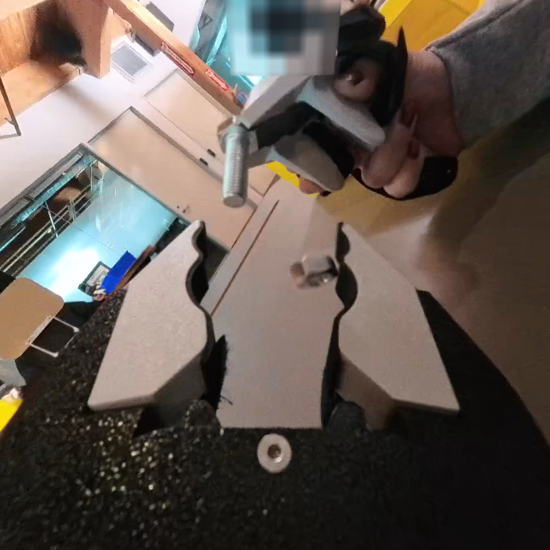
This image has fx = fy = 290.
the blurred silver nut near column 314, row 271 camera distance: 151 mm
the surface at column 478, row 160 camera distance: 209 mm
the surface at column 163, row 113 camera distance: 4251 mm
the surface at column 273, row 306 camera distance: 353 mm
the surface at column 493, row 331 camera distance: 139 mm
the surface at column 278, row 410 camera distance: 233 mm
